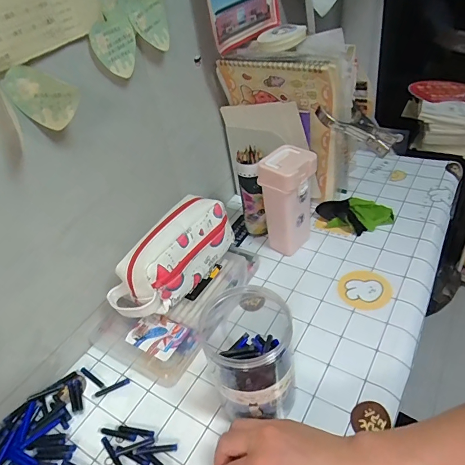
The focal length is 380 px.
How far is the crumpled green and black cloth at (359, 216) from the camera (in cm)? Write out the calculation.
Edge pixels: (316, 207), (391, 224)
Real size ≈ 14.4 cm
Size in the image = √((391 − 316)² + (224 − 207)²) = 77 px
Distance = focal length × real size ÷ size in the image = 380 × 14.4 ÷ 77 = 71.1 cm
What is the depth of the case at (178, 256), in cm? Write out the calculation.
Edge pixels: (224, 205), (118, 313)
Real size ≈ 22.1 cm
Size in the image = √((224 − 118)² + (313 − 205)²) = 151 px
Distance = focal length × real size ÷ size in the image = 380 × 22.1 ÷ 151 = 55.6 cm
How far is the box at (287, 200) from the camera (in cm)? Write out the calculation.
Edge pixels: (290, 145), (279, 252)
Real size ≈ 18.2 cm
Size in the image = √((290 − 279)² + (252 − 145)²) = 108 px
Distance = focal length × real size ÷ size in the image = 380 × 18.2 ÷ 108 = 64.0 cm
